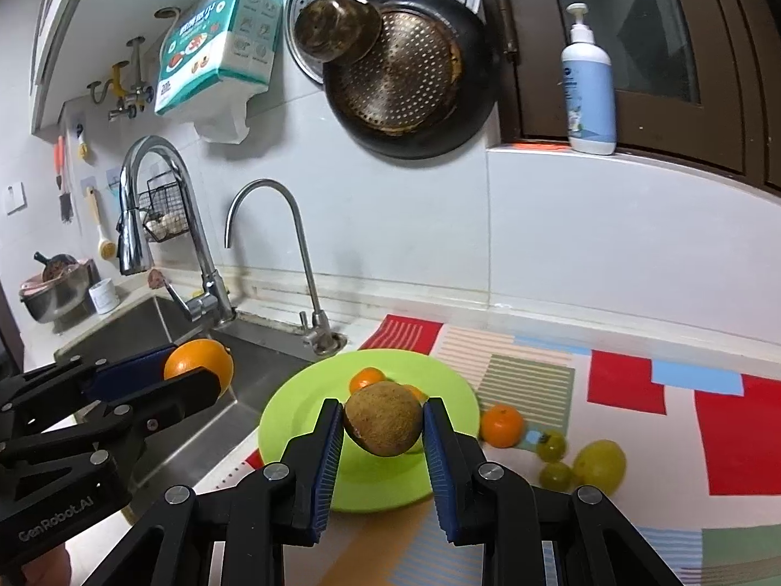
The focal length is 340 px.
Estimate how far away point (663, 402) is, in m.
0.277
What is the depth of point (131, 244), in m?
0.336
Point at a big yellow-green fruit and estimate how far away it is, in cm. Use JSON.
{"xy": [600, 465], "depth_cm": 20.2}
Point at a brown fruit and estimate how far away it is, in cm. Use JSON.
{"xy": [382, 415], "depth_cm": 10.9}
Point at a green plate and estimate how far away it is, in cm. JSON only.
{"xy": [370, 482], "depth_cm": 26.4}
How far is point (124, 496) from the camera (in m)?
0.069
